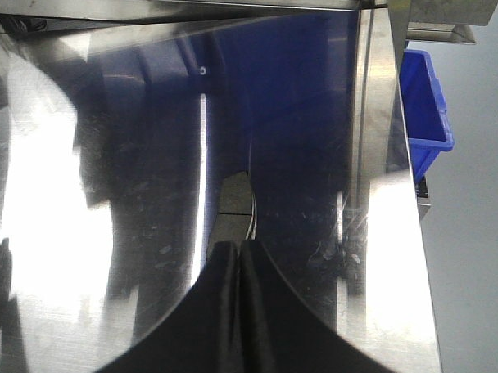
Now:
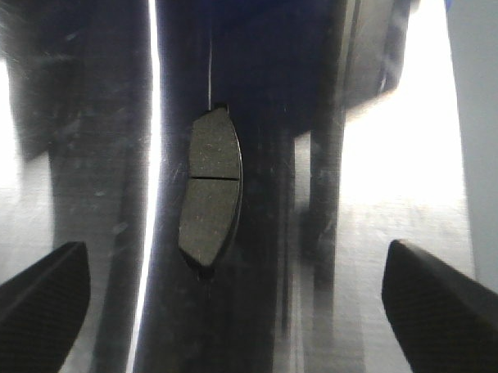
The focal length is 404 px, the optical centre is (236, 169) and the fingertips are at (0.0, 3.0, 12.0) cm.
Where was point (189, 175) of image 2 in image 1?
[218, 212]
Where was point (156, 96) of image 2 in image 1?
[204, 167]
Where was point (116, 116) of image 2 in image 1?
[172, 179]
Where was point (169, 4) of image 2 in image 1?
[215, 114]
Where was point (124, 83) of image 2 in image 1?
[180, 160]
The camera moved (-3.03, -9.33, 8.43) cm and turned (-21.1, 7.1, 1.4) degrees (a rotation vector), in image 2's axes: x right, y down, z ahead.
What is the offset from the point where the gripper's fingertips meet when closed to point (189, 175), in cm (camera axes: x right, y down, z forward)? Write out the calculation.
Same point in image 1: (218, 212)
Lens distortion: small
With the camera's turn undone = (218, 212) rotated by (21.1, -7.1, -1.4) degrees = (165, 61)
Parallax in y = 61 − 175 = -114 px
Pixels from centre = 61 − 169 = -108 px
Depth = (focal length × move down − pixels from centre × move ahead) ÷ parallax = (404 × (-9.33) − (-108) × 8.43) ÷ (-114) = (-3769.32 − (-910.44)) ÷ (-114) = -2858.88 ÷ (-114) = 25.1 cm
Right of the camera = (x − centre x) × depth ÷ focal length = (189 − 236) × 25.1 ÷ 404 = -2.9 cm
Down from the camera = (y − centre y) × depth ÷ focal length = (175 − 169) × 25.1 ÷ 404 = 0.4 cm
From the fingertips = (right, down, depth) − fingertips = (-2.9, 0.4, 25.1) − (0.0, 3.0, 12.0) = (-2.9, -2.6, 13.1) cm
Would the fingertips close on that exact spot? no
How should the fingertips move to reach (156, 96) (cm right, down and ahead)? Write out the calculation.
Same point in image 1: (204, 167)
Lens distortion: small
With the camera's turn undone = (204, 167) rotated by (21.1, -7.1, -1.4) degrees = (146, 11)
Parallax in y = 11 − 96 = -85 px
Pixels from centre = 11 − 169 = -158 px
Depth = (focal length × move down − pixels from centre × move ahead) ÷ parallax = (404 × (-9.33) − (-158) × 8.43) ÷ (-85) = (-3769.32 − (-1331.94)) ÷ (-85) = -2437.38 ÷ (-85) = 28.7 cm
Right of the camera = (x − centre x) × depth ÷ focal length = (156 − 236) × 28.7 ÷ 404 = -5.7 cm
Down from the camera = (y − centre y) × depth ÷ focal length = (96 − 169) × 28.7 ÷ 404 = -5.2 cm
From the fingertips = (right, down, depth) − fingertips = (-5.7, -5.2, 28.7) − (0.0, 3.0, 12.0) = (-5.7, -8.2, 16.7) cm
Would the fingertips close on that exact spot? no
